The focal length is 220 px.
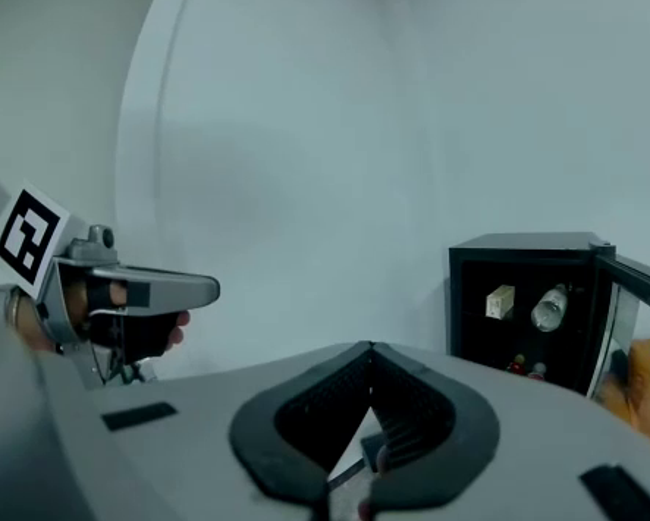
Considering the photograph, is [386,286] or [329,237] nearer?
[329,237]

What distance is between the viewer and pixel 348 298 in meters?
0.781

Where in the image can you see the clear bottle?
(549,307)

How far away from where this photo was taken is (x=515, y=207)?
584mm

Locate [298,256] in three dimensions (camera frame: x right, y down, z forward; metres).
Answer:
(-0.079, -0.013, 0.673)

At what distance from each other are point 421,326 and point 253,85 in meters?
1.164

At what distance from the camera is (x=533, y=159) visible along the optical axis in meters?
0.490

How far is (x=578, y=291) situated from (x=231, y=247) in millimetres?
845

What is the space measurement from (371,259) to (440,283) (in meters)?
0.332

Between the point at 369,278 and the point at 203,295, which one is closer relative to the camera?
the point at 203,295

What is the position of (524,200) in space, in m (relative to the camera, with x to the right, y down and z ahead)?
(0.681, -0.201, 0.551)

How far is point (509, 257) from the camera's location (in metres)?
0.389

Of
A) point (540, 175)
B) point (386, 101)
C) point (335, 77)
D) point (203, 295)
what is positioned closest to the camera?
point (203, 295)

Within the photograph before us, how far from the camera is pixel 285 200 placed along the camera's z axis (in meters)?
0.639

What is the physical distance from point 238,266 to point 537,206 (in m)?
0.959

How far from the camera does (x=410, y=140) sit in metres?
0.843

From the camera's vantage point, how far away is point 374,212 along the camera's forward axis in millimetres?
825

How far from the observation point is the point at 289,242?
0.657 metres
